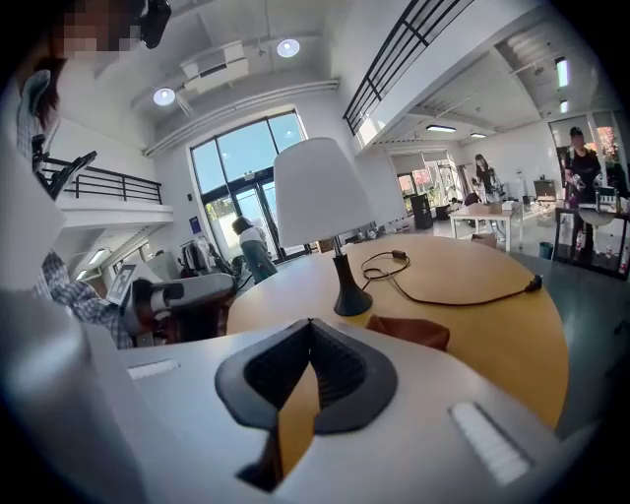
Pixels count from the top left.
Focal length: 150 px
[INFO] the spot at pixel (218, 252) depth estimate (meters): 3.64
[INFO] larger camera distance the spot at pixel (412, 218) or the spot at pixel (254, 130): spot at pixel (412, 218)
[INFO] distance camera to the spot at pixel (368, 230) (meters): 3.78
[INFO] viewer distance to the spot at pixel (208, 171) (meters): 3.36
[INFO] depth of the spot at pixel (263, 148) (meters): 3.49
